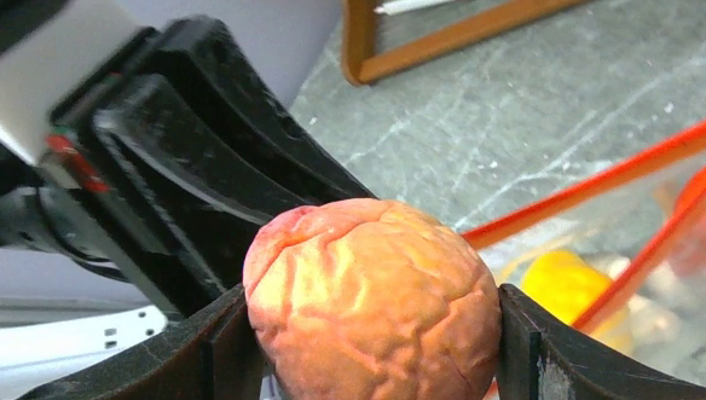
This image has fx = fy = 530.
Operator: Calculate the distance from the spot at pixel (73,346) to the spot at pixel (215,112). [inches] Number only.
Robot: 13.4
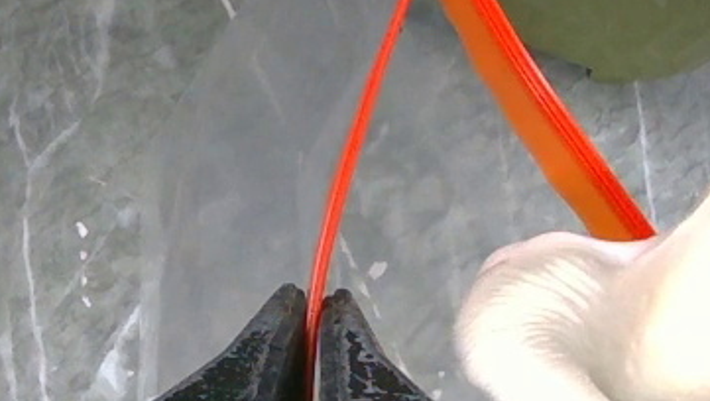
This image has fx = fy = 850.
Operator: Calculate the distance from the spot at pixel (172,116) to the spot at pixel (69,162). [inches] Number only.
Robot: 1.9
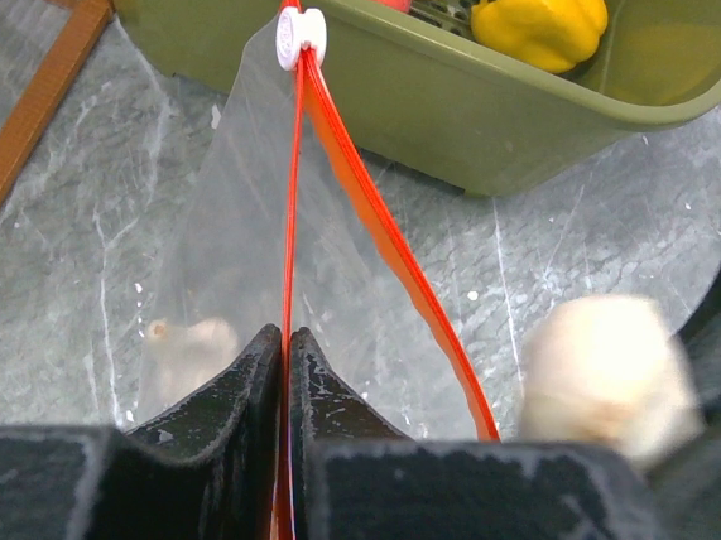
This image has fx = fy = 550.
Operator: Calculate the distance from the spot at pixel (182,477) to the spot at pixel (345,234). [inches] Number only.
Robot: 14.2
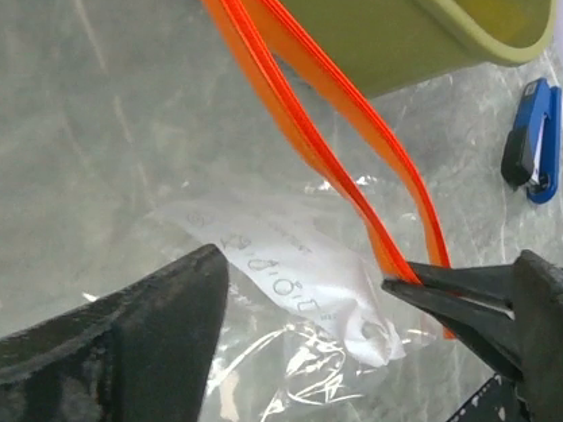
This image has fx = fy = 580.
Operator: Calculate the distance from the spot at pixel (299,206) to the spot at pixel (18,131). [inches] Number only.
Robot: 7.2
